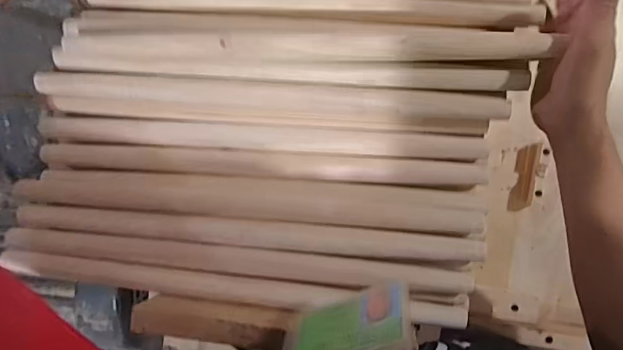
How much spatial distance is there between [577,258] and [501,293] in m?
0.18

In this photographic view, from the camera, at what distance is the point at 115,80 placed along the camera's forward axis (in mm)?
436

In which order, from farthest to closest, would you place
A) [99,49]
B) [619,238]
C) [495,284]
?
[495,284] → [99,49] → [619,238]

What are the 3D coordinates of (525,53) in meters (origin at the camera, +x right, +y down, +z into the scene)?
(0.176, -0.100, 0.367)

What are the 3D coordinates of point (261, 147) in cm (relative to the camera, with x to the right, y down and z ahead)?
(-4.3, -2.4, 43.2)

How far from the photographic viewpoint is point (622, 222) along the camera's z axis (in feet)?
1.21

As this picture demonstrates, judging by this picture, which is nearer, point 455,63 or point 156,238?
point 455,63

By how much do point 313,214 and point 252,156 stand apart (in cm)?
7.8

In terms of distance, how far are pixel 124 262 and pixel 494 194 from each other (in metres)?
0.44

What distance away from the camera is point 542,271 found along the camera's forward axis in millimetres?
583

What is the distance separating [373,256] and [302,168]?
103 mm

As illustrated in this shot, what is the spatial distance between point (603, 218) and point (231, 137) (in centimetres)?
33.8

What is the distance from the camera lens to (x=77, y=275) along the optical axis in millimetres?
459

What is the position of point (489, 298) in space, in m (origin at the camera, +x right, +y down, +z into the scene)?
(0.231, 0.159, 0.570)

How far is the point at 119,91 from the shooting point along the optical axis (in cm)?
43.6

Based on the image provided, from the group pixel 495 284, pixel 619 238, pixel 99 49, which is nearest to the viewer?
pixel 619 238

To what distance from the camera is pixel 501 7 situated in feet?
1.32

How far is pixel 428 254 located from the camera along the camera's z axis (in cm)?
40.5

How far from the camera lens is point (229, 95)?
16.50 inches

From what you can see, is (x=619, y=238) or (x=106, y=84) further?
(x=106, y=84)

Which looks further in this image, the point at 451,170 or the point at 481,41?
the point at 451,170

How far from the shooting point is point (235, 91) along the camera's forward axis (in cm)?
41.8

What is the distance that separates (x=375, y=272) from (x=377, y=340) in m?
0.12
